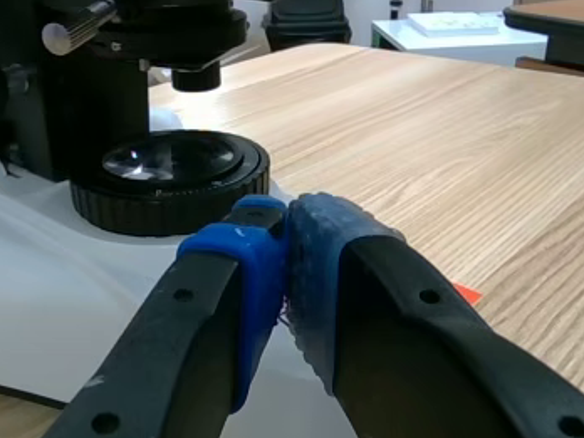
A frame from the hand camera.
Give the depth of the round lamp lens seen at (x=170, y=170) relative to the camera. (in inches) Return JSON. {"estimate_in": 7.9}
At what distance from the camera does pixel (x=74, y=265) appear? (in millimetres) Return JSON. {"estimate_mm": 191}
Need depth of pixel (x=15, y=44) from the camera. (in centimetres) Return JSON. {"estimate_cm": 20.1}
